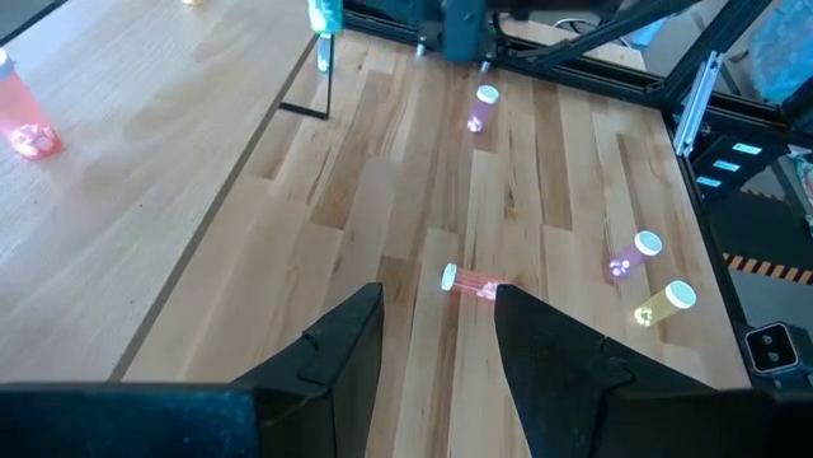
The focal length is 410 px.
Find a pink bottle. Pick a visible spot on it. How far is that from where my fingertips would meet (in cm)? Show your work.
Where the fingertips would meet: pixel (447, 304), depth: about 11.0 cm
Pink bottle: pixel (644, 247), depth: about 42.5 cm
Ahead = object depth - fingertip depth = 42.5 - 11.0 = 31.5 cm
Right of the fingertips: about 23.5 cm
Down from the fingertips: about -0.4 cm
Straight-line distance = sqrt(ahead^2 + right^2 + down^2) = sqrt(31.5^2 + 23.5^2 + (-0.4)^2) = 39.3 cm
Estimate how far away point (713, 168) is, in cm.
74.1
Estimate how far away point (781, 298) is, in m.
1.624
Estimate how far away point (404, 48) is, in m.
0.648
